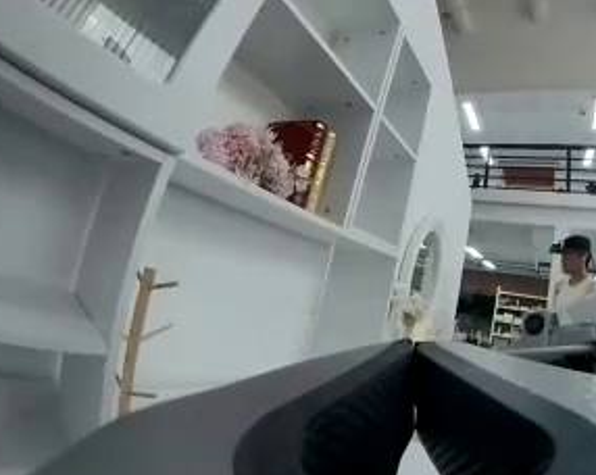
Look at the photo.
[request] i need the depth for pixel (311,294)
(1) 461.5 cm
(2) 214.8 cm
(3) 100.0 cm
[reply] 3
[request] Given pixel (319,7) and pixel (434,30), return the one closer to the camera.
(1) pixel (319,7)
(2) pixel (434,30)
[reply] 1
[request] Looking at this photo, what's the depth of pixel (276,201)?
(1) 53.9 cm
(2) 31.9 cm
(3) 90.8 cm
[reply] 1
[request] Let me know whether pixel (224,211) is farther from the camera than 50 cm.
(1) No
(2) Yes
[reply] 2
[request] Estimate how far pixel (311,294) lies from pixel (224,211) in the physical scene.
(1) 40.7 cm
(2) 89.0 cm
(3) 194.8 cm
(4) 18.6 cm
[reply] 1
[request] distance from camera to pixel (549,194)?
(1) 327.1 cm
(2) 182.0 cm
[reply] 1
